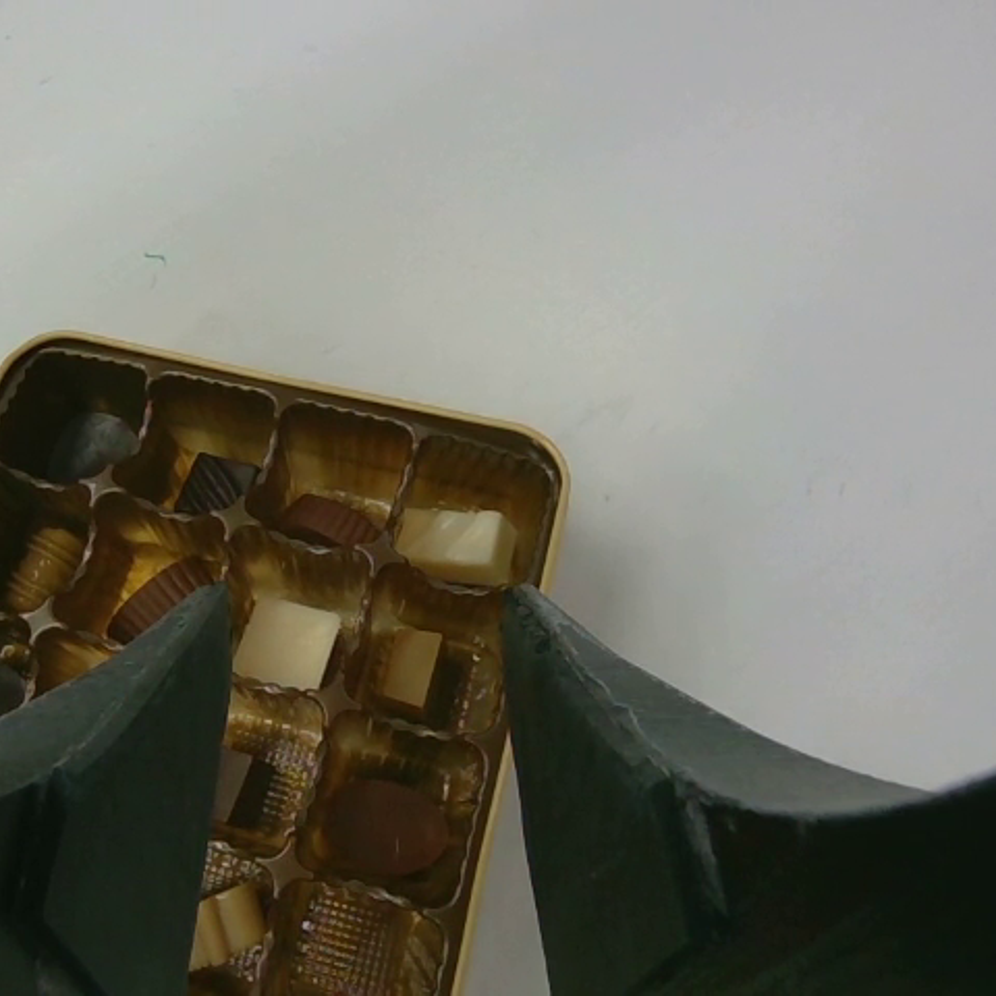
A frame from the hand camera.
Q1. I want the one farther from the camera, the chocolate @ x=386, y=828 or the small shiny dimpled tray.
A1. the small shiny dimpled tray

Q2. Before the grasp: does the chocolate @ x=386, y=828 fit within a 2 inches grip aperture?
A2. Yep

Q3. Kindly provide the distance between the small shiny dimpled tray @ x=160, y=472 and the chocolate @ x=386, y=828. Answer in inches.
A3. Just about 5.1 inches.

